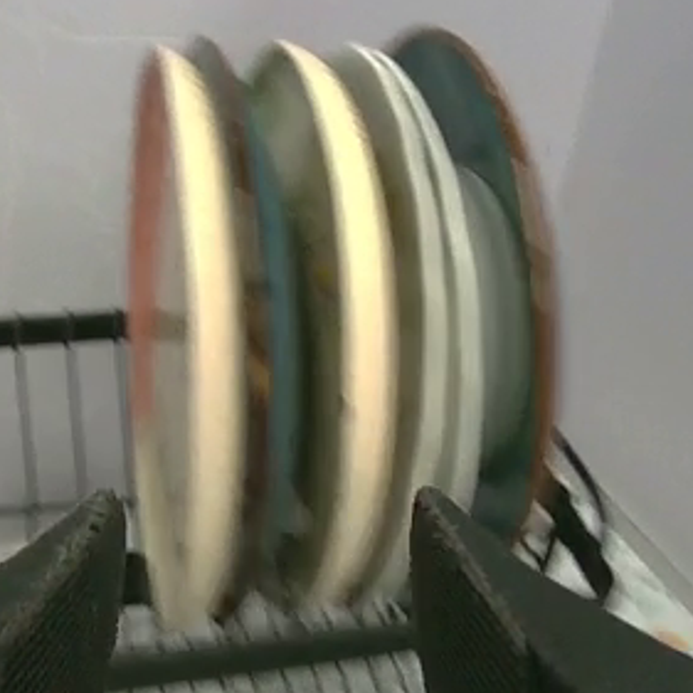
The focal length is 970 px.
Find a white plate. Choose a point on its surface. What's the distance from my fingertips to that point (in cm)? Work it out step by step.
Where the fingertips would meet: at (265, 510), depth ≈ 14.9 cm
White plate: at (309, 122), depth ≈ 29.9 cm
Ahead = object depth − fingertip depth = 29.9 − 14.9 = 15.0 cm
Right of the fingertips ≈ 1.2 cm
Down from the fingertips ≈ -10.0 cm
Distance = √(ahead² + right² + down²) = √(15.0² + 1.2² + (-10.0)²) = 18.1 cm
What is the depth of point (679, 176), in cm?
63.8
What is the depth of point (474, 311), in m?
0.276
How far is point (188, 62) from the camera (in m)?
0.299
